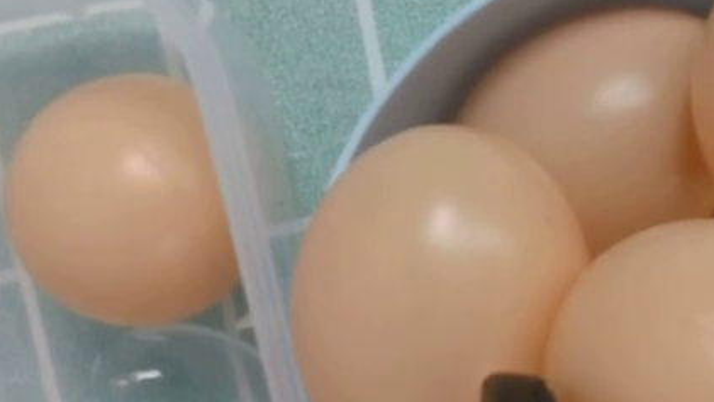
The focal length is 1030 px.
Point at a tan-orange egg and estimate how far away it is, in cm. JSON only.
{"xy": [592, 97], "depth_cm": 16.3}
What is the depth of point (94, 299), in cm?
18.2
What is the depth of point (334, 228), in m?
0.145
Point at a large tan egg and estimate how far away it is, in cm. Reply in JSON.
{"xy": [445, 251], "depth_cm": 13.9}
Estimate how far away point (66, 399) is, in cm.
22.7
